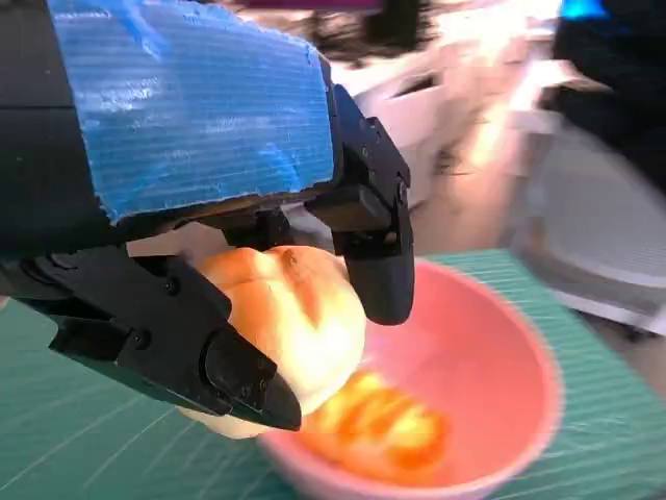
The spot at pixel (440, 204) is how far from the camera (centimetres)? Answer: The spot at pixel (440, 204) sits about 203.8 cm away.
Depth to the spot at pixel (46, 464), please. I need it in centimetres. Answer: It's roughly 27.4 cm from the lens.
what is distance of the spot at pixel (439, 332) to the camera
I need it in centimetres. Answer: The spot at pixel (439, 332) sits about 33.3 cm away.
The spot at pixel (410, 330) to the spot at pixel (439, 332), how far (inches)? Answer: Somewhere around 1.0 in.
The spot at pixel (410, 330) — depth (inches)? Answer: The depth is 13.6 in.
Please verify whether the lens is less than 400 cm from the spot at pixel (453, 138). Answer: yes
